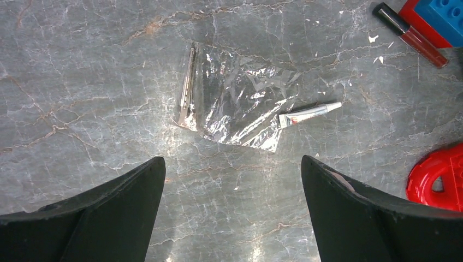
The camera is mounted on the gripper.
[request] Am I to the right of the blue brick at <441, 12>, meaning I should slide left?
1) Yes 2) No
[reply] 2) No
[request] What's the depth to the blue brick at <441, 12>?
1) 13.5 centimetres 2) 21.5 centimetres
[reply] 2) 21.5 centimetres
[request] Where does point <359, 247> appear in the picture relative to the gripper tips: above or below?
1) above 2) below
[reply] 2) below
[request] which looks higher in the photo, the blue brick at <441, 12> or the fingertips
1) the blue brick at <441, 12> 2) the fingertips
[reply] 1) the blue brick at <441, 12>
